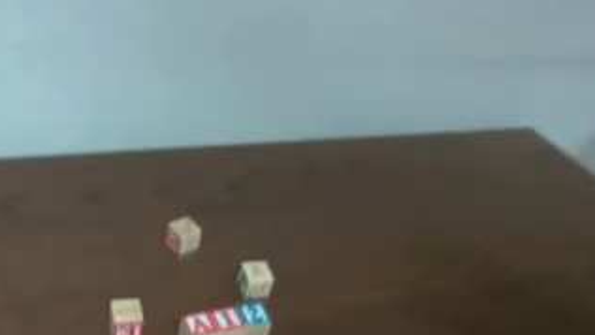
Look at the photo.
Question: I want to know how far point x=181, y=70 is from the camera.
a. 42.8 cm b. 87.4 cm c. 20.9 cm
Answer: b

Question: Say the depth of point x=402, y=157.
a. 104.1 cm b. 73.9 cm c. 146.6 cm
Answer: a

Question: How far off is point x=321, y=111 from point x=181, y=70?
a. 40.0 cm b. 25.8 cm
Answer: b

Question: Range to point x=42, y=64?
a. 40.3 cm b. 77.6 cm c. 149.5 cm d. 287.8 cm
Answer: b

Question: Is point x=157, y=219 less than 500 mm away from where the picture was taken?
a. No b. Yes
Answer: a

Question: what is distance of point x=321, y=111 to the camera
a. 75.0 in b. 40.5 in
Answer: b

